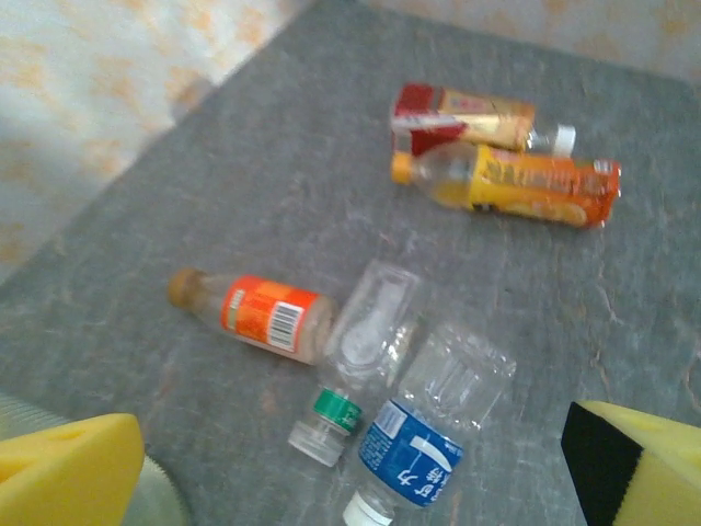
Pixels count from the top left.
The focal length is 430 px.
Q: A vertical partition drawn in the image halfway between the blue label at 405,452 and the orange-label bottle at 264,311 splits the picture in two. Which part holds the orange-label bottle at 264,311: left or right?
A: left
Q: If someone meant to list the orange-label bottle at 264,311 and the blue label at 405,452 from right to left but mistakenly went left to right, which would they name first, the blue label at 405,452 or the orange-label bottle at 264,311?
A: the orange-label bottle
